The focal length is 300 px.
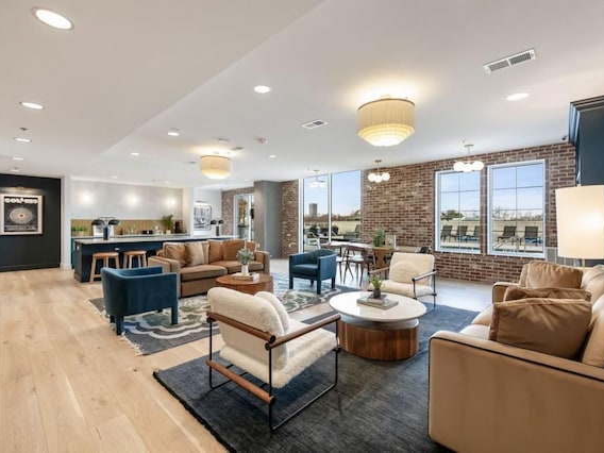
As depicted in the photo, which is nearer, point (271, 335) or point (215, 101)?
point (271, 335)

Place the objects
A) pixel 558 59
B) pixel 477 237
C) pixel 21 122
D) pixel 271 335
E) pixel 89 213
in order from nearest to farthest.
1. pixel 271 335
2. pixel 558 59
3. pixel 21 122
4. pixel 477 237
5. pixel 89 213

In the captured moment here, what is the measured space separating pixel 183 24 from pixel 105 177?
30.4 ft

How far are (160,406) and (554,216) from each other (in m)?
7.10

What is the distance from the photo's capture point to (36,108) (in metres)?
3.50

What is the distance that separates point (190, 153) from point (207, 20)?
4789 millimetres

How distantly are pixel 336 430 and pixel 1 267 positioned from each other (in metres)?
10.2

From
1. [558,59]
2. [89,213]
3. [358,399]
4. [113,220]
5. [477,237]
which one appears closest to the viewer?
[358,399]

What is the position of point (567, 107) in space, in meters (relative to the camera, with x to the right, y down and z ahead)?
(3.49, -1.56, 3.92)

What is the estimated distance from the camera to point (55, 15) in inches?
74.9

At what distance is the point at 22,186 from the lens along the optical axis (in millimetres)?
8380

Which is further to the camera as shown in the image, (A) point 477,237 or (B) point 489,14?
(A) point 477,237

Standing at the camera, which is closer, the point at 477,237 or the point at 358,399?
the point at 358,399

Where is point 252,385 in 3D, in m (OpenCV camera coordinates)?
(-0.34, 1.10, 2.08)

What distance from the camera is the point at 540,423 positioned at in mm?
1423

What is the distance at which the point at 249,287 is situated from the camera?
14.2ft

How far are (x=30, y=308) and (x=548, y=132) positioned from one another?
8.82m

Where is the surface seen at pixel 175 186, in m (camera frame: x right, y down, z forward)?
(-5.05, -1.60, 12.09)

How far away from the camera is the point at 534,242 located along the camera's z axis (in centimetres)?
619

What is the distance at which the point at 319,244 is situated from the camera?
31.5 feet

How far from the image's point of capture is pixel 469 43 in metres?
2.47

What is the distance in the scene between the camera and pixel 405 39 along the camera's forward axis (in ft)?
7.96

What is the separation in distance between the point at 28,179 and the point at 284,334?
10.1 metres
